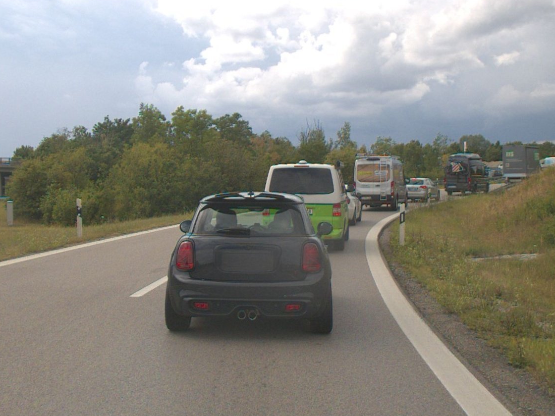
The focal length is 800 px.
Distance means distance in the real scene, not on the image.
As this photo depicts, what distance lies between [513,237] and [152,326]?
12637 mm

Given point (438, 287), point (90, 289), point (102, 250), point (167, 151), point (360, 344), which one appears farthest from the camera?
point (167, 151)

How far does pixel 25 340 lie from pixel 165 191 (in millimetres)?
38205

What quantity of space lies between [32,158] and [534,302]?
158 ft

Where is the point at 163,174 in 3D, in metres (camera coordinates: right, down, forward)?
(-6.79, -1.90, 47.31)

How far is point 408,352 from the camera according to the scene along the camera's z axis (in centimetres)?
742

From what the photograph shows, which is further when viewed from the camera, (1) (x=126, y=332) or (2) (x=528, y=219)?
(2) (x=528, y=219)

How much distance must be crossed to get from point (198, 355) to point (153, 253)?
33.3 ft

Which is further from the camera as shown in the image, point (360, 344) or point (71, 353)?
point (360, 344)

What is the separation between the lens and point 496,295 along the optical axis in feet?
37.1

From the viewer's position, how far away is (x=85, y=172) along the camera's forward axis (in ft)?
193

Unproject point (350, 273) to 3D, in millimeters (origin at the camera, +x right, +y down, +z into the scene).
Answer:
(1258, 1075, 13962)

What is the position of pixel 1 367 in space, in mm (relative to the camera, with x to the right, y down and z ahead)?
(-2313, 1276, 6630)

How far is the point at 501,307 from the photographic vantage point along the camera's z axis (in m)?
10.5

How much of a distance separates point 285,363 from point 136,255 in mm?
10420

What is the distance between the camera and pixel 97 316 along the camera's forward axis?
9206mm

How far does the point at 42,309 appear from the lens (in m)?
9.71

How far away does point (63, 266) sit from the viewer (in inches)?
582

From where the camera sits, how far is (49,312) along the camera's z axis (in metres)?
9.45

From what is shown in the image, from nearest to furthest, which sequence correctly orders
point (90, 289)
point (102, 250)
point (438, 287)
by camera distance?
point (90, 289)
point (438, 287)
point (102, 250)

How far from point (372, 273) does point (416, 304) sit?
3.40 metres

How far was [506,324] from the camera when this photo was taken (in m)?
9.12
